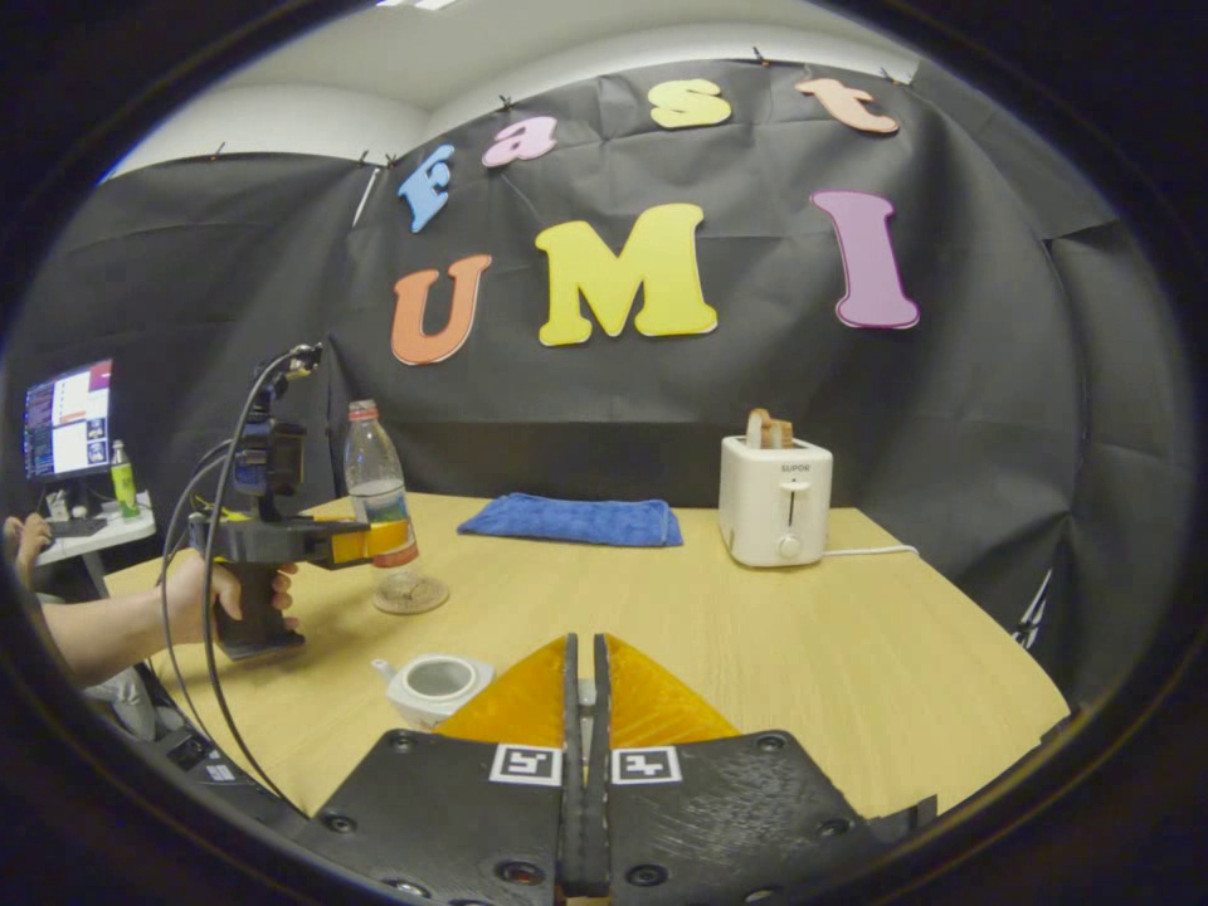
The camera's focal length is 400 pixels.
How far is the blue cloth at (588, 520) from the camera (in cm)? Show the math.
True size ≈ 34.9 cm
Edge pixels: (476, 515), (677, 524)
Apparent size = sqrt((677 - 476)^2 + (524 - 515)^2) = 201 px
Depth = focal length * true size / apparent size = 400 * 34.9 / 201 = 69.5 cm
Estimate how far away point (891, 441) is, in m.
0.549
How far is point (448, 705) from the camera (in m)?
0.172
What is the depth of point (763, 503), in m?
0.448
